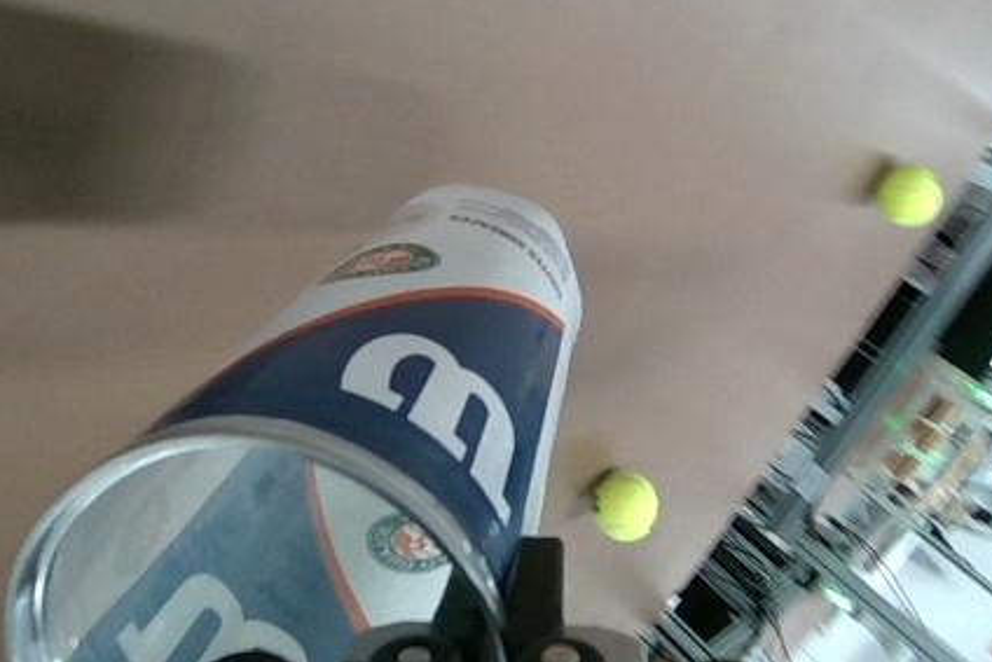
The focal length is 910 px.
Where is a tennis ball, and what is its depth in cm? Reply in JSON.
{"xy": [623, 499], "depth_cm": 87.7}
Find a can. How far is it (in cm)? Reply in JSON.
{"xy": [359, 464], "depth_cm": 13.1}
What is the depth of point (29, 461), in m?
0.38
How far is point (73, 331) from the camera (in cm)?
36.0
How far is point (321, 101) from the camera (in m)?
0.38
